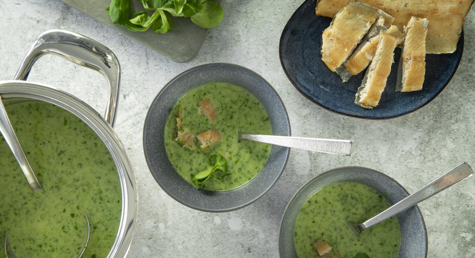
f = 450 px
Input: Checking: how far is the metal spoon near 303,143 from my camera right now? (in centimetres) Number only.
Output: 42.4
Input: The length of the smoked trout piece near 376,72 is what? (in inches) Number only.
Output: 3.4
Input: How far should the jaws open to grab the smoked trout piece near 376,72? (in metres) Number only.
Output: 0.024
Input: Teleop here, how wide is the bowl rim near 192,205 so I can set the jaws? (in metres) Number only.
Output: 0.161
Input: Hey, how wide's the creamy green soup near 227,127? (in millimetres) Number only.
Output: 123
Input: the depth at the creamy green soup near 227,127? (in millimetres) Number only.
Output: 512
